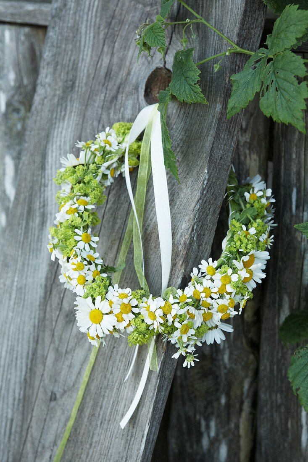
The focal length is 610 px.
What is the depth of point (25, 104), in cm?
76.9
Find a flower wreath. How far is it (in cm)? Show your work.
Location: (174, 305)
Edge pixels: (59, 207), (244, 303)
Size in pixels = √((244 − 59)² + (303 − 207)²) = 208 px
True size ≈ 18.7 cm
Distance = focal length × true size / size in pixels = 610 × 18.7 / 208 = 54.8 cm
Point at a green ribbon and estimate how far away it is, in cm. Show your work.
Location: (117, 275)
Edge pixels: (59, 460), (153, 111)
Size in pixels = √((153 − 59)² + (460 − 111)²) = 361 px
True size ≈ 35.6 cm
Distance = focal length × true size / size in pixels = 610 × 35.6 / 361 = 60.2 cm
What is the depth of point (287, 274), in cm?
66.0
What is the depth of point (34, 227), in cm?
70.6
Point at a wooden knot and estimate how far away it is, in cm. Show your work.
Location: (156, 84)
Edge pixels: (146, 102), (164, 68)
Size in pixels = √((164 − 146)² + (102 − 68)²) = 38 px
True size ≈ 3.9 cm
Distance = focal length × true size / size in pixels = 610 × 3.9 / 38 = 62.6 cm
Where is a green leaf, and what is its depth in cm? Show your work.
Location: (246, 82)
Edge pixels: (228, 118), (264, 48)
Size in pixels = √((264 − 228)² + (118 − 48)²) = 79 px
True size ≈ 6.5 cm
Distance = focal length × true size / size in pixels = 610 × 6.5 / 79 = 50.2 cm
